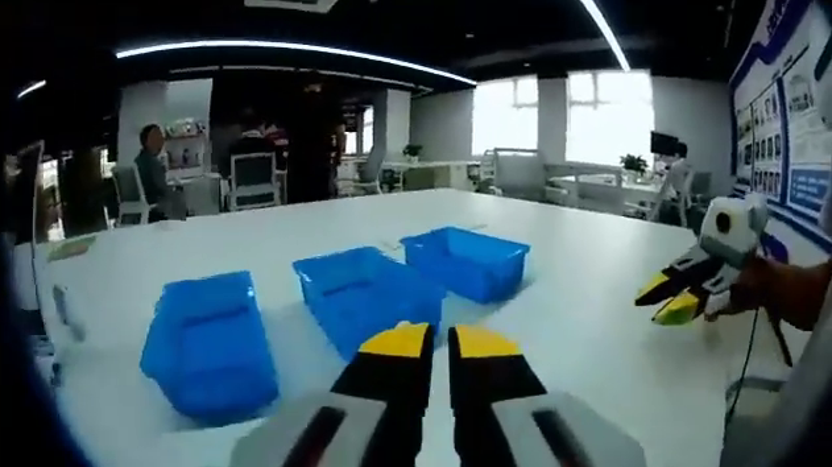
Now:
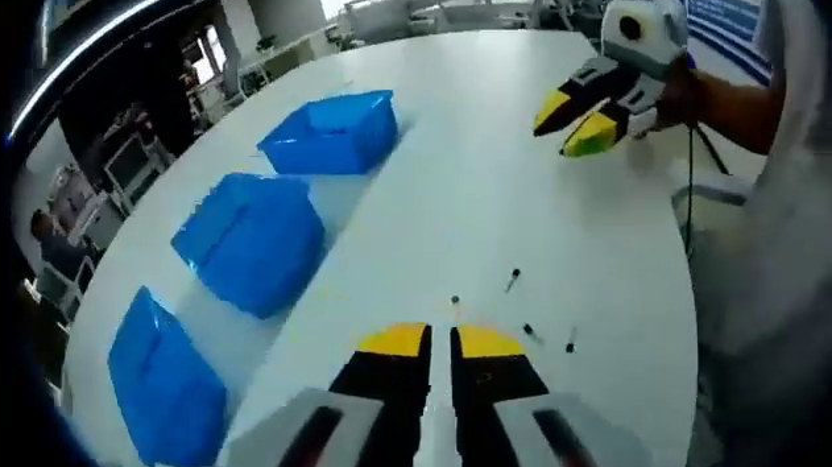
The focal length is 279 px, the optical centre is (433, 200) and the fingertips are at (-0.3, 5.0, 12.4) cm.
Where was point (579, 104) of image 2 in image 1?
[674, 285]
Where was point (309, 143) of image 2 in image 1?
[445, 260]
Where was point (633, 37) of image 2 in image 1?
[724, 231]
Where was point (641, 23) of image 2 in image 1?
[731, 218]
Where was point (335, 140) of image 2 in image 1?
[467, 268]
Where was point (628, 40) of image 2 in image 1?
[720, 233]
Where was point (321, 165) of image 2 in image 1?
[450, 282]
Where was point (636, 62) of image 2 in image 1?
[722, 253]
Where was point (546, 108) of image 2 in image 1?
[649, 285]
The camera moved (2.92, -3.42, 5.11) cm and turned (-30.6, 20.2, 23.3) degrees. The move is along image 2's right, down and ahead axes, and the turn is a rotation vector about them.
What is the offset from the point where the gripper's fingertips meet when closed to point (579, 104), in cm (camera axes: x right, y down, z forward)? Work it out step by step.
Match in image 1: (674, 285)
Lens distortion: too large to triangulate
Estimated depth ≈ 20.8 cm
Right of the camera ≈ 12.7 cm
Down from the camera ≈ -8.3 cm
From the fingertips = (right, down, depth) - fingertips = (12.7, -8.3, 20.8) - (-0.3, 5.0, 12.4) = (13.0, -13.3, 8.4) cm
Would closing now pinch that exact spot? no
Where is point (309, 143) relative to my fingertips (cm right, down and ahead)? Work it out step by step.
Match in image 1: (445, 260)
Lens distortion: too large to triangulate
Estimated depth ≈ 28.6 cm
Right of the camera ≈ -13.9 cm
Down from the camera ≈ -6.5 cm
From the fingertips = (right, down, depth) - fingertips = (-13.9, -6.5, 28.6) - (-0.3, 5.0, 12.4) = (-13.6, -11.5, 16.2) cm
Would closing now pinch that exact spot? no
